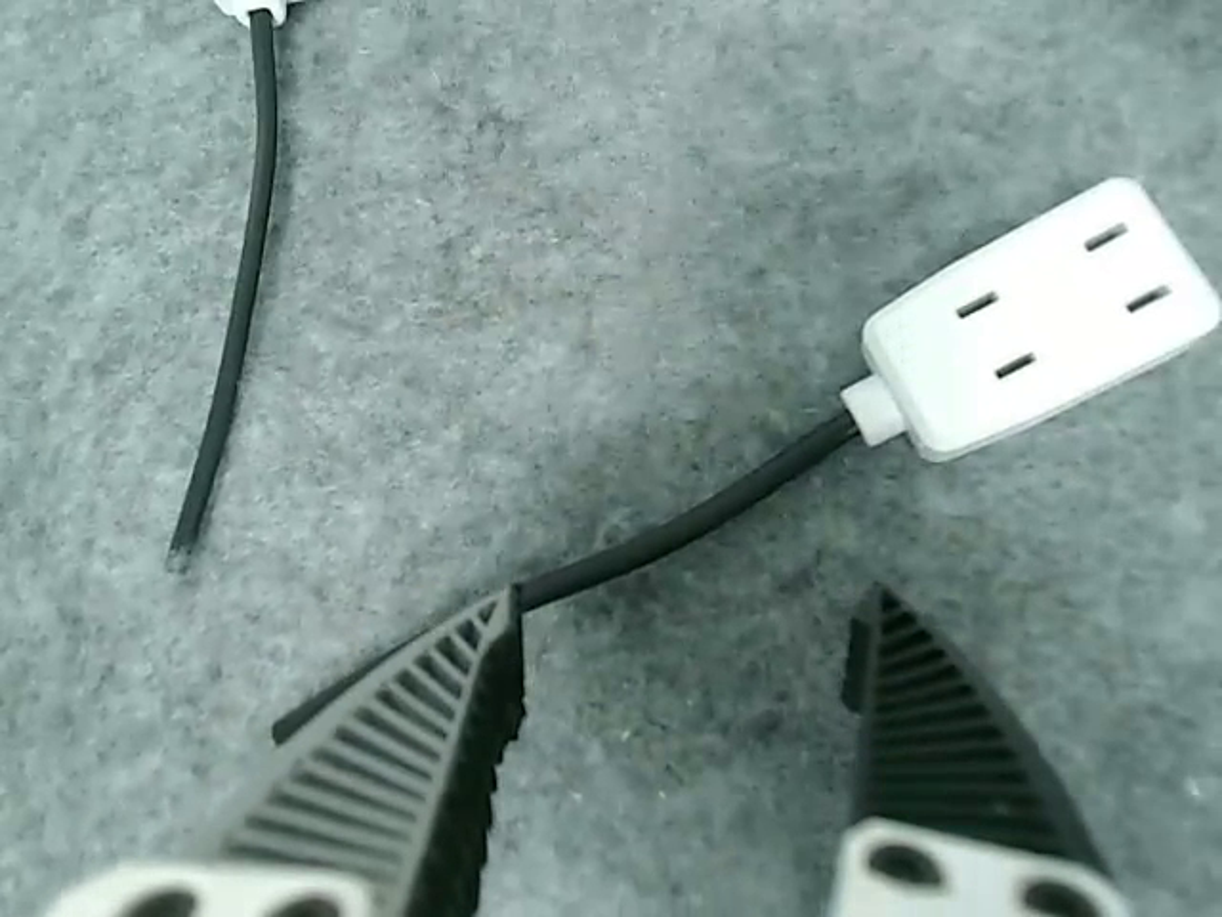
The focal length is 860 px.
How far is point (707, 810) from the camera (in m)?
0.151
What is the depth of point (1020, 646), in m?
0.146
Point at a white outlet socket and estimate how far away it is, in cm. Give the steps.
Position in the image: (1039, 316)
Edges: (977, 251), (1063, 409)
Span in the image = sqrt((1063 - 977)^2 + (409 - 251)^2) = 180 px
Physical span: about 2.8 cm
Depth = focal length * physical span / span in the image = 860 * 2.8 / 180 = 13.4 cm
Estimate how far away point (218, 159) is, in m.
0.171
